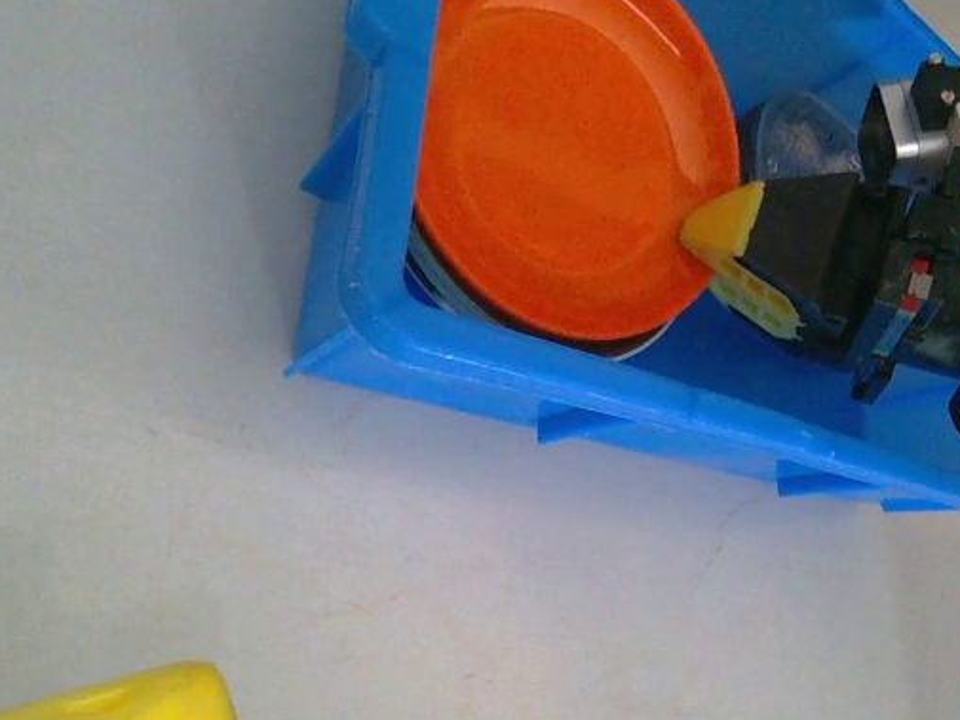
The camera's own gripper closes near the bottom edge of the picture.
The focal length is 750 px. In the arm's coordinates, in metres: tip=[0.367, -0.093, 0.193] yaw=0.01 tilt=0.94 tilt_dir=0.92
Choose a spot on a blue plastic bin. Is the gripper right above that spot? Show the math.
Blue plastic bin: at (715, 397)
Where the gripper would land: (234, 646)
Offset right in the image ≈ 0.107 m
Offset up in the image ≈ 0.073 m
Image right, in the arm's axes = (cos(yaw), sin(yaw)) = (cos(0.01), sin(0.01)) = (1.000, 0.010)
Image up, in the arm's axes = (-sin(yaw), cos(yaw)) = (-0.010, 1.000)
Move = offset right * image right + offset up * image up = 0.107 * (1.000, 0.010) + 0.073 * (-0.010, 1.000) = (0.106, 0.074) m
New position = tip + move = (0.367, -0.093) + (0.106, 0.074) = (0.473, -0.019) m
Length of the move = sqrt(0.106^2 + 0.074^2) = 0.129 m
Lined up (within 0.02 m)? 0.129 >= 0.02, so no
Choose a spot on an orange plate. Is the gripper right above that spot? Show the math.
Orange plate: at (580, 122)
Where the gripper would land: (234, 646)
Offset right in the image ≈ 0.100 m
Offset up in the image ≈ 0.200 m
Image right, in the arm's axes = (cos(yaw), sin(yaw)) = (cos(0.01), sin(0.01)) = (1.000, 0.010)
Image up, in the arm's axes = (-sin(yaw), cos(yaw)) = (-0.010, 1.000)
Move = offset right * image right + offset up * image up = 0.100 * (1.000, 0.010) + 0.200 * (-0.010, 1.000) = (0.098, 0.201) m
New position = tip + move = (0.367, -0.093) + (0.098, 0.201) = (0.465, 0.108) m
Length of the move = sqrt(0.098^2 + 0.201^2) = 0.224 m
Lined up (within 0.02 m)? 0.224 >= 0.02, so no
